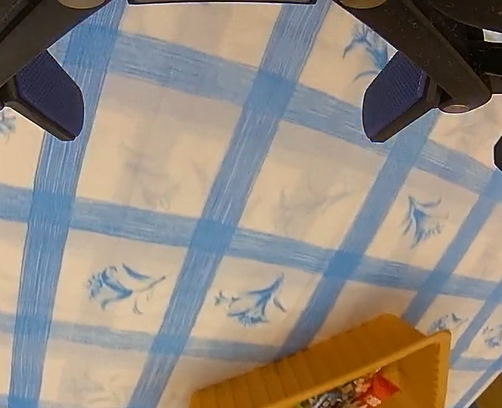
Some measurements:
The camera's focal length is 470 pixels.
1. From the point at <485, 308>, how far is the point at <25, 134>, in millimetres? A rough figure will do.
497 millimeters
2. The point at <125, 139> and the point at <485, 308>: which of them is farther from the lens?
the point at <485, 308>
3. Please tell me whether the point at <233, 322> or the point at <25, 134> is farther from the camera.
the point at <233, 322>
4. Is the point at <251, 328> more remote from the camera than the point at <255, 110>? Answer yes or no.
yes
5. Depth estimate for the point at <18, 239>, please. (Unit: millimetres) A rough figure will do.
307 millimeters
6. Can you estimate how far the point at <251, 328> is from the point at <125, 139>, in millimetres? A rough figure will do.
205 millimeters
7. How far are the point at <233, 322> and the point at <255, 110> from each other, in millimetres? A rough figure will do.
187 millimeters
